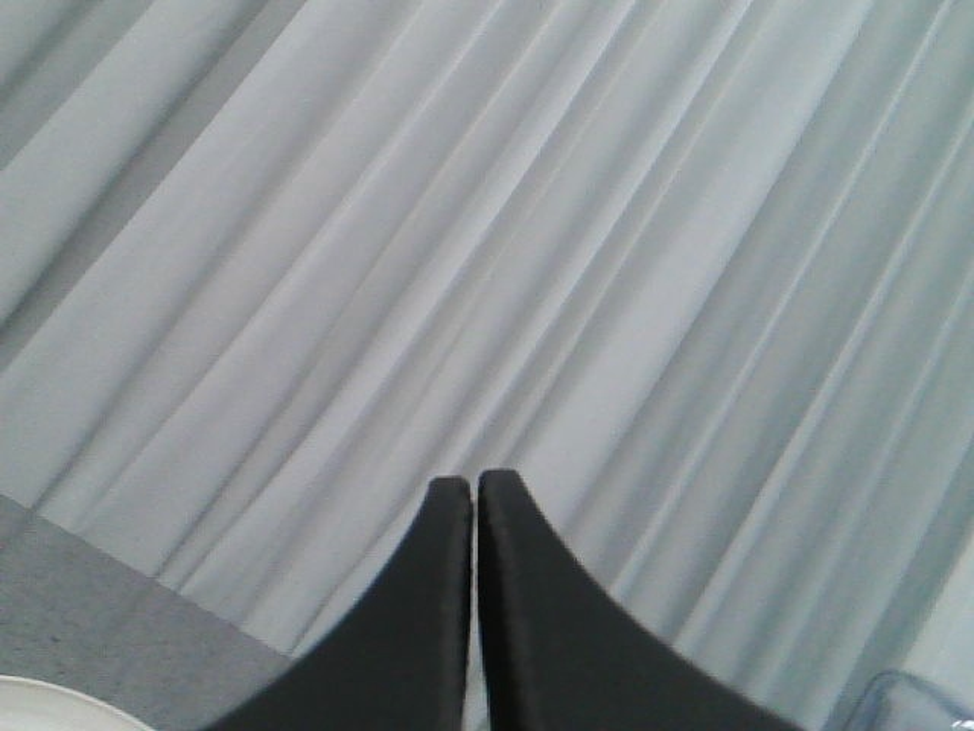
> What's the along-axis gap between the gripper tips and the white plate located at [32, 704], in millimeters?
The white plate located at [32, 704]: 196 millimeters.
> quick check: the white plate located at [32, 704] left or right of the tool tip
From what I can see, left.
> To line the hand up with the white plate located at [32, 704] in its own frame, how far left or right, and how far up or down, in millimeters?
Move the gripper 222 millimeters left and 250 millimeters down.
